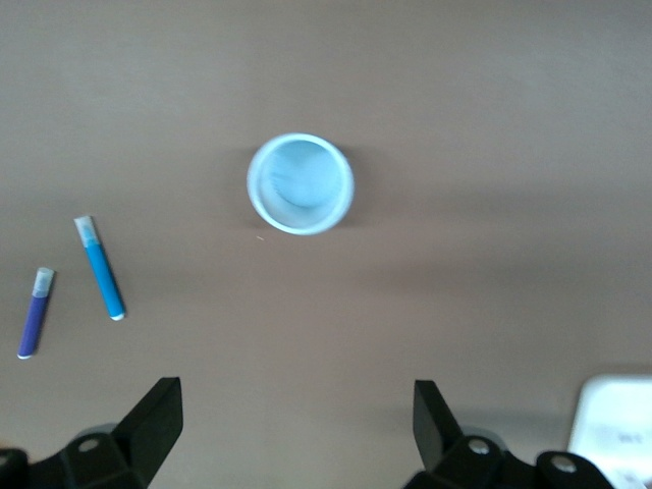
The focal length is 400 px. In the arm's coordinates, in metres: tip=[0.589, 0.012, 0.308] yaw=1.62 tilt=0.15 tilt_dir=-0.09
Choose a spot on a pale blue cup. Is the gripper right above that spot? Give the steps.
Pale blue cup: pixel (300, 177)
Spot straight below the gripper: (321, 227)
Error right in the image ~ -0.023 m
Error up in the image ~ 0.057 m
Image right, in the arm's axes = (cos(yaw), sin(yaw)) = (cos(1.62), sin(1.62)) = (-0.049, 0.999)
Image up, in the arm's axes = (-sin(yaw), cos(yaw)) = (-0.999, -0.049)
Move = error right * image right + error up * image up = -0.023 * (-0.049, 0.999) + 0.057 * (-0.999, -0.049) = (-0.056, -0.026) m
Goal = tip + move = (0.589, 0.012) + (-0.056, -0.026) = (0.533, -0.014) m
Length of the move = sqrt((-0.056)**2 + (-0.026)**2) = 0.062 m
Lined up (within 0.02 m)? 0.062 >= 0.02, so no
